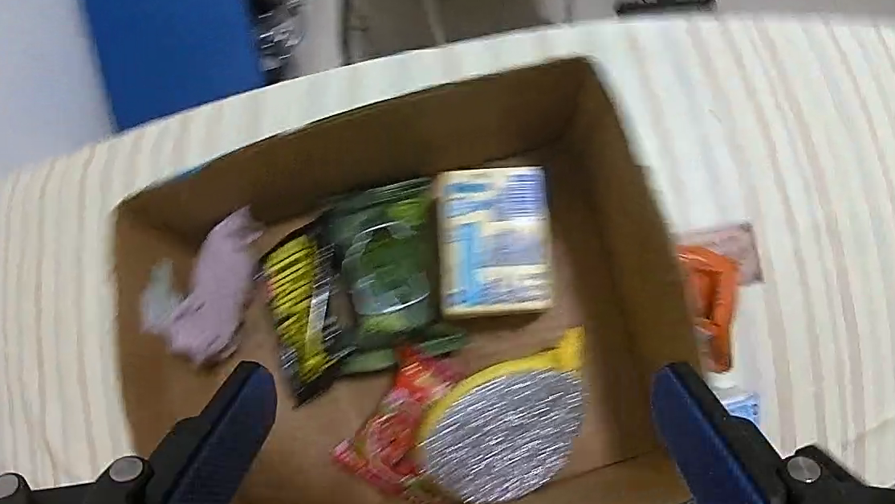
1. Suppose a haze effect is added that grows stronger toward the bottom of the picture; which of the purple sock at <213, 293> or the yellow-rimmed silver scourer at <502, 446> looks hazier?
the yellow-rimmed silver scourer
2. Stitching this image onto the left end of a panorama, would the open cardboard box at <611, 129> sit nearer the stitch line than the far edge?
yes
3. When pixel columns are numbered from the right, which object has the smaller column index, the green pack at <390, 269> or the purple sock at <213, 293>?
the green pack
